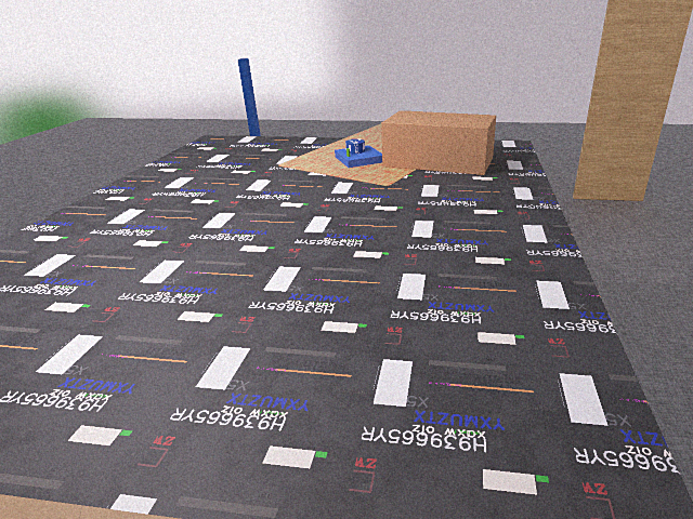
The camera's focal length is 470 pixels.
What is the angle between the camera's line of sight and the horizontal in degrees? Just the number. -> 29
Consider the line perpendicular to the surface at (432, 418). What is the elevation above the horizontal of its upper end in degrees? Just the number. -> 90
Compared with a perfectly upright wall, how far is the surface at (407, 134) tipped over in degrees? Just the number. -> 0
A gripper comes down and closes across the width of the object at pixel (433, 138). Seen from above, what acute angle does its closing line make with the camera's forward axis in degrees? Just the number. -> 24
